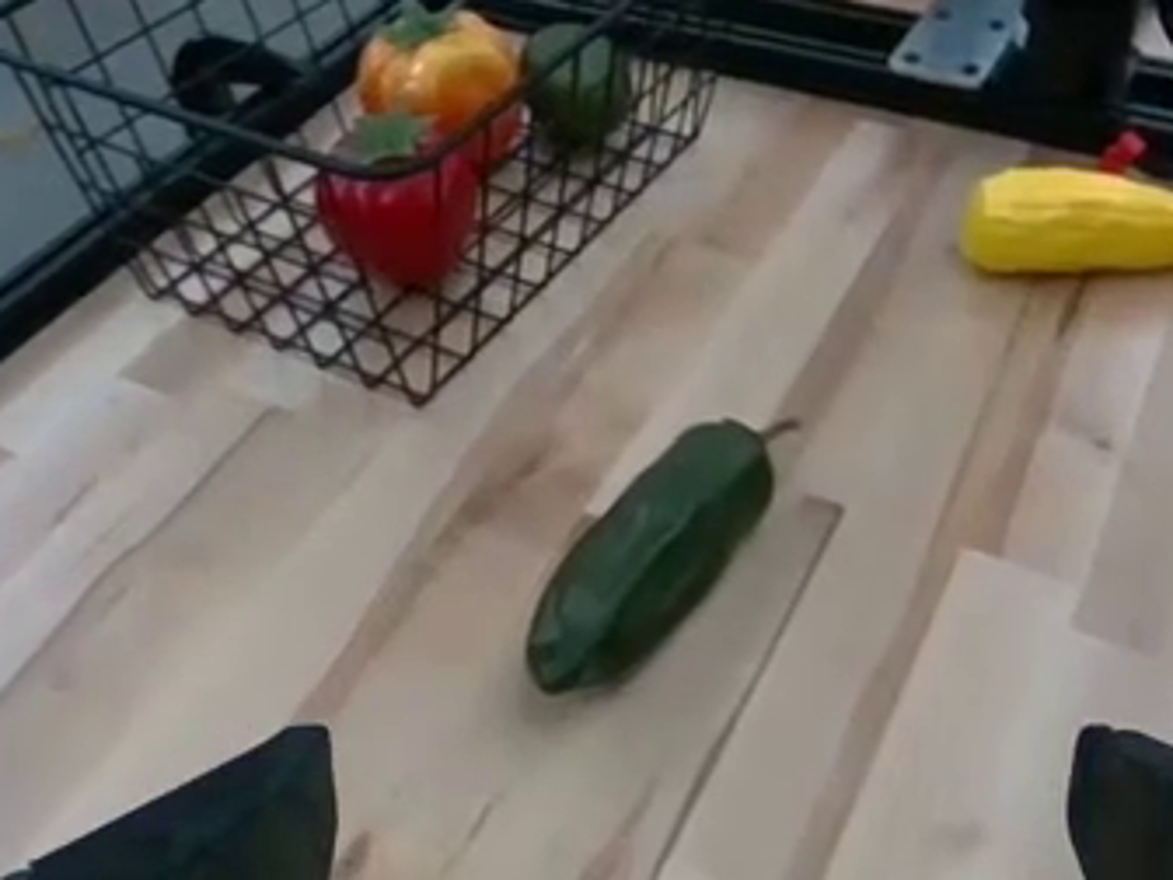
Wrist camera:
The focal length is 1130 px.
To fit around the dark green cucumber at pixel (651,550), the fingers should spread 4.3 cm.
Comparing the yellow corn cob at pixel (1101,221) and the dark green cucumber at pixel (651,550), the more distant object is the yellow corn cob.
